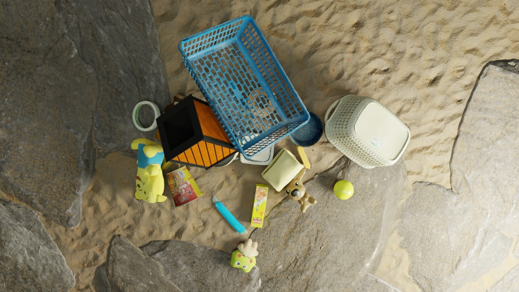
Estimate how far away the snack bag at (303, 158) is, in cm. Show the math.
Edges: (299, 146), (308, 169)
Real size across the line of sight ≈ 8.4 cm
Size in the image = √((308 − 299)² + (169 − 146)²) = 25 px
Focal length ≈ 370 px
Depth = focal length × real size / size in the image = 370 × 8.4 / 25 = 124.3 cm
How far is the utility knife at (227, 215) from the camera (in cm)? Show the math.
Edges: (212, 198), (245, 234)
Real size across the line of sight ≈ 16.6 cm
Size in the image = √((245 − 212)² + (234 − 198)²) = 49 px
Depth = focal length × real size / size in the image = 370 × 16.6 / 49 = 125.3 cm
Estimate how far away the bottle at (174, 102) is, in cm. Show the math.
Edges: (180, 93), (156, 139)
Real size across the line of sight ≈ 16.1 cm
Size in the image = √((180 − 156)² + (139 − 93)²) = 52 px
Depth = focal length × real size / size in the image = 370 × 16.1 / 52 = 114.6 cm
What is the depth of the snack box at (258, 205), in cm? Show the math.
Edges: (262, 184), (256, 227)
Real size across the line of sight ≈ 14.8 cm
Size in the image = √((262 − 256)² + (227 − 184)²) = 43 px
Depth = focal length × real size / size in the image = 370 × 14.8 / 43 = 127.3 cm
